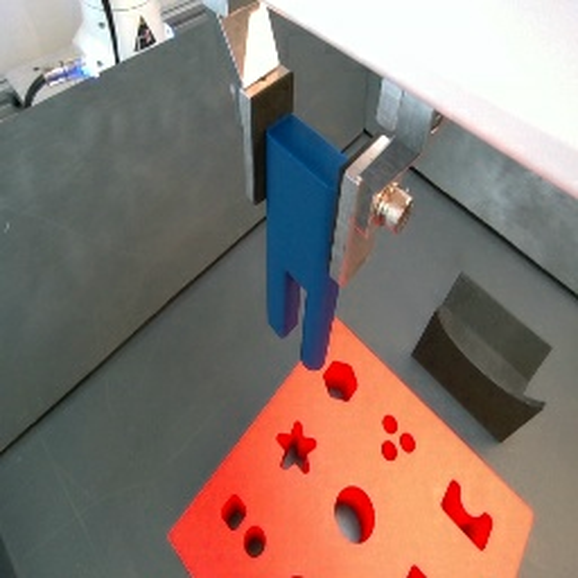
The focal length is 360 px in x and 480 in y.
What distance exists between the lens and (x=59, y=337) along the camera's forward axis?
1.224ft

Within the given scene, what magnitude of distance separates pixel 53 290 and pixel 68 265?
0.080 ft

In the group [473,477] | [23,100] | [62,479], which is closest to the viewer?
[473,477]

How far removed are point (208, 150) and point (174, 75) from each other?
0.244 feet

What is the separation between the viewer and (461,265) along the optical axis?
50.3 cm

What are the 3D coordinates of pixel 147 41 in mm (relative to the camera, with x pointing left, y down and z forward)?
(178, -249, 465)

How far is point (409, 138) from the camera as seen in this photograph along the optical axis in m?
0.101

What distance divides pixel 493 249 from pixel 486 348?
0.143 meters

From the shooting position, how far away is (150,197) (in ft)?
1.360

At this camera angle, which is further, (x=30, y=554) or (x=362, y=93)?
(x=362, y=93)

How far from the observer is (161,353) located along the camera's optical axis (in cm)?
41.4

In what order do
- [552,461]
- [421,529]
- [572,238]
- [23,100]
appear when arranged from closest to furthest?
1. [421,529]
2. [552,461]
3. [572,238]
4. [23,100]

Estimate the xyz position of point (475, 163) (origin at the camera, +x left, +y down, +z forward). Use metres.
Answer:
(-0.281, -0.140, 0.511)

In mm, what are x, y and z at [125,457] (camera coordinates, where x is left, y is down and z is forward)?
(160, 127, 359)

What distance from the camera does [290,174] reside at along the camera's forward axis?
0.141 m

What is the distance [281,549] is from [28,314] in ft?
0.988

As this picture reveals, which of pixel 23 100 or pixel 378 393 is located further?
pixel 23 100

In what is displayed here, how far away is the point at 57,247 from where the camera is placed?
0.366 metres

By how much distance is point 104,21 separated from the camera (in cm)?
43.6

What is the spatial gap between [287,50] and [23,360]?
41.0cm

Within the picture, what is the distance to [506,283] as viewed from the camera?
492mm

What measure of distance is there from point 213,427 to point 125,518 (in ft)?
0.335
